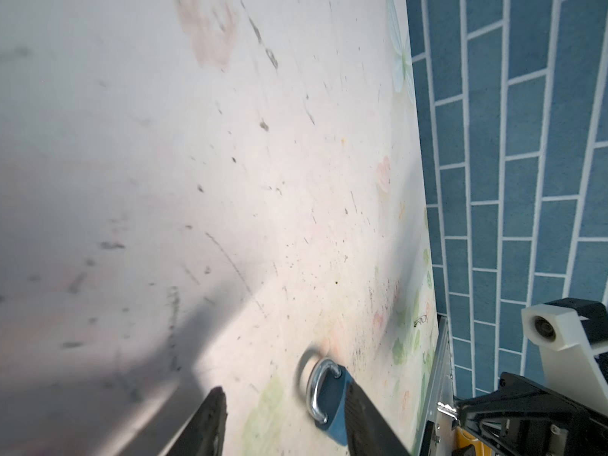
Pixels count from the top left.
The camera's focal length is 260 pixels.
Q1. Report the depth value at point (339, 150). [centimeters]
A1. About 18.5 centimeters

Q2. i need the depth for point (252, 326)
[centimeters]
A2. About 11.4 centimeters

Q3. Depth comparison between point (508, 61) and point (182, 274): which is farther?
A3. Point (508, 61)

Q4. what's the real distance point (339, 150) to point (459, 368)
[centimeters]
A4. About 68.6 centimeters

